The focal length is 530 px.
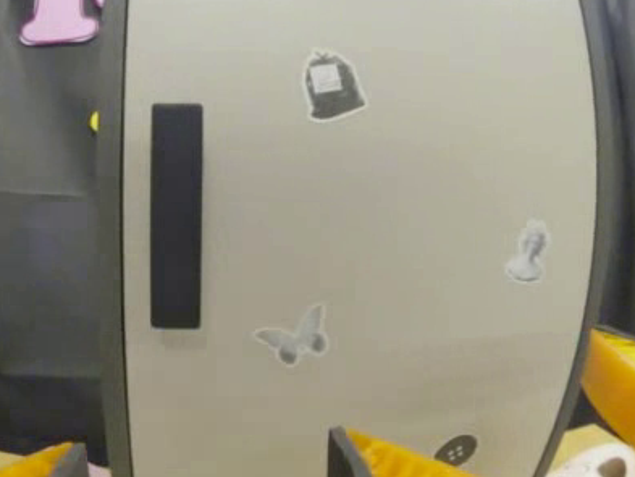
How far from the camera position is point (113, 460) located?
34.6 cm

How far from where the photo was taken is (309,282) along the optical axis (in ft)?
1.15

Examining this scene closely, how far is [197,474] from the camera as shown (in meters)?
0.36

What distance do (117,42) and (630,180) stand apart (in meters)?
1.21

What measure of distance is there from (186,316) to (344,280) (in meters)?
0.11

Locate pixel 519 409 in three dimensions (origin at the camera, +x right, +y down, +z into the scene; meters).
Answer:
(0.188, 0.175, 0.418)

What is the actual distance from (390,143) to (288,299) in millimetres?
139

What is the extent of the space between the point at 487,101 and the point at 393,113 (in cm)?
8.1

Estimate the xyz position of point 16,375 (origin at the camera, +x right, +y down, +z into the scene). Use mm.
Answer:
(-581, 341, 889)

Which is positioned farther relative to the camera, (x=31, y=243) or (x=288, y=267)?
(x=31, y=243)

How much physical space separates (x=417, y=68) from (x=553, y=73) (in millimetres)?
130

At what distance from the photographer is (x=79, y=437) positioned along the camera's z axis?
3.043 feet

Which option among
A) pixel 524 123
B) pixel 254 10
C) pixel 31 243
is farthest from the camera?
pixel 31 243

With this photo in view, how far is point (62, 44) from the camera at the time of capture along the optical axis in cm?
89.0

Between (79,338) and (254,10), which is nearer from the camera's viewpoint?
(254,10)

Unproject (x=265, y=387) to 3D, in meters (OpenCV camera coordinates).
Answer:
(-0.032, 0.122, 0.358)

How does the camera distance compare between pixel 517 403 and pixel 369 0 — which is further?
pixel 517 403

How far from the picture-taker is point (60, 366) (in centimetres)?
91.0

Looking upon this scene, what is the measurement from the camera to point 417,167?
0.36 m

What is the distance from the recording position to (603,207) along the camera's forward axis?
0.39 meters

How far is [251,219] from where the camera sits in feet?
1.10

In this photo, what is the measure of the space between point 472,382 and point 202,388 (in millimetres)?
213

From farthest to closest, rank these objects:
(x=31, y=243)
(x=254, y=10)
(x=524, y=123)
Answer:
(x=31, y=243), (x=524, y=123), (x=254, y=10)
